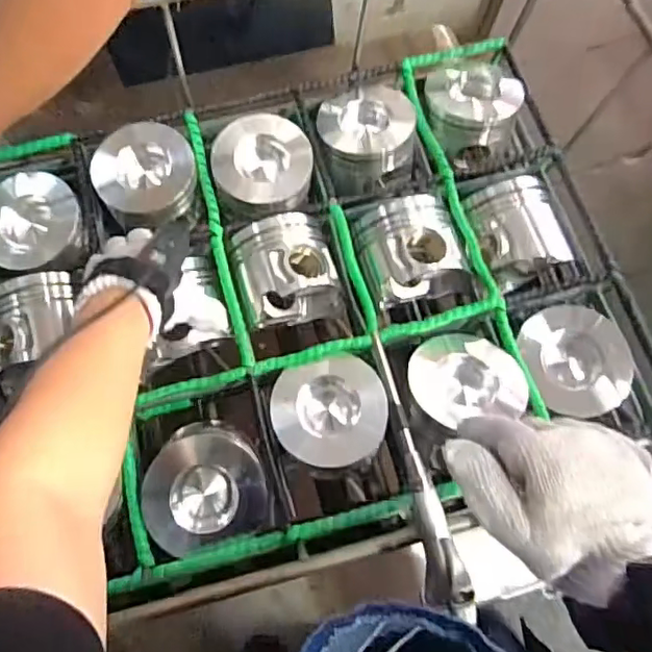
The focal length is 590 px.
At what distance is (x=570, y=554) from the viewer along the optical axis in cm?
37.4

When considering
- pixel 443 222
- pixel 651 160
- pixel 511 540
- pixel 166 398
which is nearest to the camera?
pixel 511 540

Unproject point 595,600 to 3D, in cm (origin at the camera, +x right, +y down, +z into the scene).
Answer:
(15.3, 15.6, 37.0)

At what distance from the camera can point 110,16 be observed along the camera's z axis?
415 millimetres

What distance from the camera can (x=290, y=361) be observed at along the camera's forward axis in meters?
0.59

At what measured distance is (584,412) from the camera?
62.9 cm

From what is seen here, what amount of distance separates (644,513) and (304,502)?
0.42m

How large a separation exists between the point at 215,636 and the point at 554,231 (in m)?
0.53

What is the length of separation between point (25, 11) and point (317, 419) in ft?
1.39

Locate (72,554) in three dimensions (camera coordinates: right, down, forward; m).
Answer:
(-0.129, 0.114, 0.303)

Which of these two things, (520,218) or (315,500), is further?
(315,500)

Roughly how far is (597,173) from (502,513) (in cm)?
146.3

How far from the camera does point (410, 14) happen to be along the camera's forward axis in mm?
1338

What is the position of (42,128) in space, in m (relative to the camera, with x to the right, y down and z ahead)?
(-0.363, -0.252, 0.715)

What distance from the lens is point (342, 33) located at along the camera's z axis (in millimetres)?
1372

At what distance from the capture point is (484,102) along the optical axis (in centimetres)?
69.2

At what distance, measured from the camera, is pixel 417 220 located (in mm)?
636

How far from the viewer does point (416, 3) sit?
1324 mm

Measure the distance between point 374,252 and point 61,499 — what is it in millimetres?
406

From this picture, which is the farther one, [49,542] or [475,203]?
[475,203]

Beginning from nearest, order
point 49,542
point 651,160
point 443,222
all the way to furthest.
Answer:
point 49,542, point 443,222, point 651,160

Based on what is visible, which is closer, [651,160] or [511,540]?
[511,540]

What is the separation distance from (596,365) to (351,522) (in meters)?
0.30
